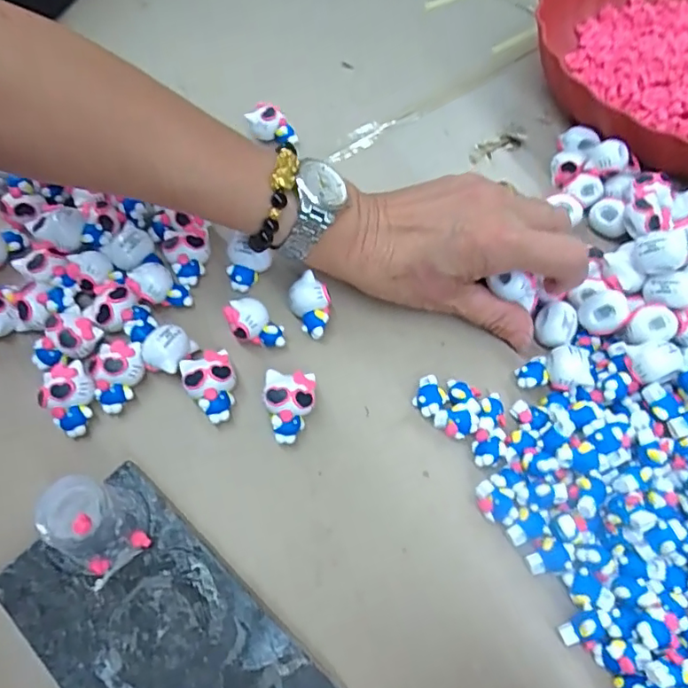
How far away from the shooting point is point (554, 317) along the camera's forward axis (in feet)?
1.006

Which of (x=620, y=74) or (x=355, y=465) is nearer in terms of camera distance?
(x=355, y=465)

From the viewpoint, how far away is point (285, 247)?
27.6 centimetres

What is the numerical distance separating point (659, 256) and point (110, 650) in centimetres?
32.1

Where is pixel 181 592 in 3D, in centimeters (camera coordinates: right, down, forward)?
(-6.8, 10.4, 22.7)

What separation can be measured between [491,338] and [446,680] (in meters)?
0.172

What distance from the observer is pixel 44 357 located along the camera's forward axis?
0.280 meters

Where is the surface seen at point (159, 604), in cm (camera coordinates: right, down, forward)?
(-7.7, 10.8, 22.5)

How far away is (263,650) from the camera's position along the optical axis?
217mm

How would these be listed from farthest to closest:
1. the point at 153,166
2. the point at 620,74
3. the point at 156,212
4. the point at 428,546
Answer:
1. the point at 620,74
2. the point at 156,212
3. the point at 428,546
4. the point at 153,166

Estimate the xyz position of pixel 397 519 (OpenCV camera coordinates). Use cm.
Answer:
(2.6, 8.5, 26.3)

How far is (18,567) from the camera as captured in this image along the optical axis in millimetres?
232

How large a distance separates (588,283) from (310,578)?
0.731ft

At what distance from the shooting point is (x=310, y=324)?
29.5 cm

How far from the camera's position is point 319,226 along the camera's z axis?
269 mm

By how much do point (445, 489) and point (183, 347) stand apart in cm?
15.2

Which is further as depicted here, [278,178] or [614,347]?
[614,347]

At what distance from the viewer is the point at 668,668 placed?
0.216 meters

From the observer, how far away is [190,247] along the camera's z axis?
0.306 m

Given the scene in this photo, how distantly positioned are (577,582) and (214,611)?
0.526 feet

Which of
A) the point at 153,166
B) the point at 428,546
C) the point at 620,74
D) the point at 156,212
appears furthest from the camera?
the point at 620,74

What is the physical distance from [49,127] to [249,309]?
0.387ft

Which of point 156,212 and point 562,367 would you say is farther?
point 156,212
